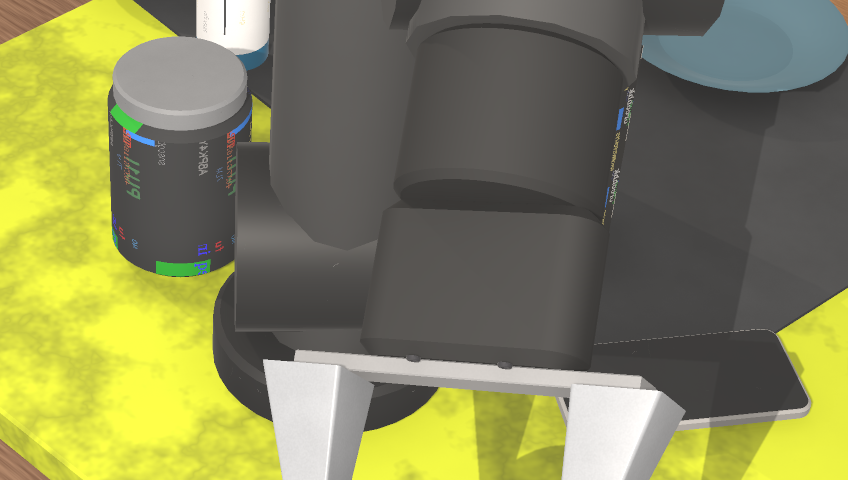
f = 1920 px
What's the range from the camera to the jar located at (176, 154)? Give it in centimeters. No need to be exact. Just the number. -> 114
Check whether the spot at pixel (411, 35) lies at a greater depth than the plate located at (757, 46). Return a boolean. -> False
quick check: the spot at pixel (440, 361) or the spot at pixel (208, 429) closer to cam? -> spot at pixel (440, 361)
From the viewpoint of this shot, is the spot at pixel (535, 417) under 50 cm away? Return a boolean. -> False
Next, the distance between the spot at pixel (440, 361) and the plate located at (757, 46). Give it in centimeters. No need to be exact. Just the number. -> 85
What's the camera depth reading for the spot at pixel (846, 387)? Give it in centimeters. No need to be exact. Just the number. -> 118
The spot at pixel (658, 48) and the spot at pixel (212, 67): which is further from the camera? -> spot at pixel (658, 48)
